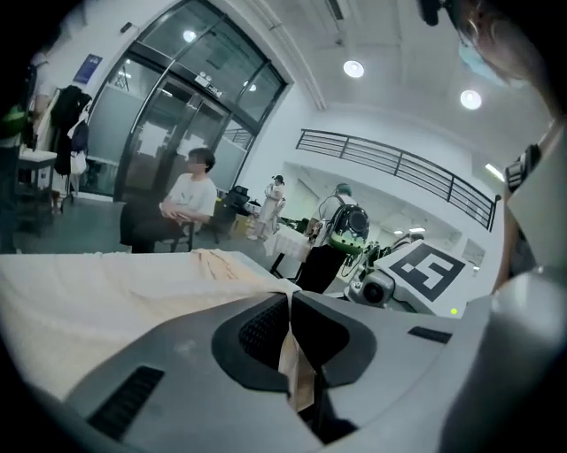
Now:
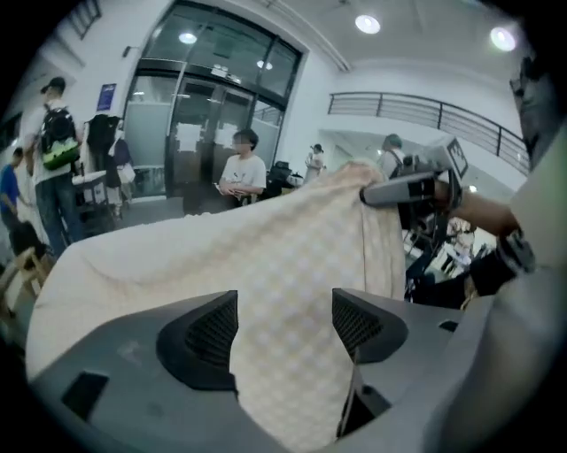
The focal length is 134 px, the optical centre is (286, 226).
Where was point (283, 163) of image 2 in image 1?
[243, 188]
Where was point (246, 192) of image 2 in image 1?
[190, 218]
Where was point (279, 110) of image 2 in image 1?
[250, 134]
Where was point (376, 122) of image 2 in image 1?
[338, 163]
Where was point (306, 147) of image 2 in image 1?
[268, 176]
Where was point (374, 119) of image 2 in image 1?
[337, 160]
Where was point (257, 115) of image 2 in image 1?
[228, 134]
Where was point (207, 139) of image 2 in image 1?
[171, 146]
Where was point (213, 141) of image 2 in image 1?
[176, 150]
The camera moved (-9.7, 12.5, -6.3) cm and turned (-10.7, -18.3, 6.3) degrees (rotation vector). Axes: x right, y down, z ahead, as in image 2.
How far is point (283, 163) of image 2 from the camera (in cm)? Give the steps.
Same point in image 1: (243, 188)
Lens distortion: small
Without the rotation = (243, 188) rotated by (10.7, 18.3, -6.3) degrees = (281, 165)
Disparity in x = 281 - 283 = -2 px, too small to triangulate
Estimated depth: about 257.6 cm
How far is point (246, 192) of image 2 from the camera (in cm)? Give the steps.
Same point in image 1: (190, 218)
Lens distortion: too large to triangulate
Estimated depth: about 123.7 cm
